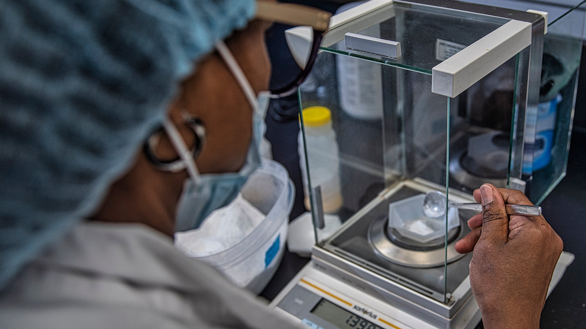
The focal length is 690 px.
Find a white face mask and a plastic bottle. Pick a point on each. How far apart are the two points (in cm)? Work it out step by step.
White face mask: pixel (218, 184), depth ≈ 51.6 cm
Plastic bottle: pixel (320, 158), depth ≈ 82.0 cm
Offset in the image plane ≈ 7.9 cm
Depth offset = 82.0 - 51.6 = 30.4 cm
Straight-line distance = sqrt(offset in the image plane^2 + depth offset^2) = sqrt(7.9^2 + 30.4^2) = 31.4 cm
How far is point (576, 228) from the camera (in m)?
0.878
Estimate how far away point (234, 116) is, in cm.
50.4
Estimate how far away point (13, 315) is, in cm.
42.6
